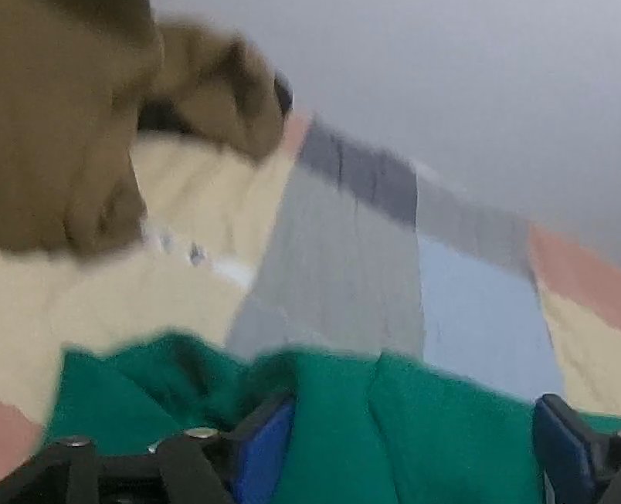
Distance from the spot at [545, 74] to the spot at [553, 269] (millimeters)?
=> 1120 mm
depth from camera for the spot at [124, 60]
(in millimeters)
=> 444 mm
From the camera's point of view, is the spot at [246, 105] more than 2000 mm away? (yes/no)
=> no
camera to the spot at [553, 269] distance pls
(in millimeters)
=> 758 mm
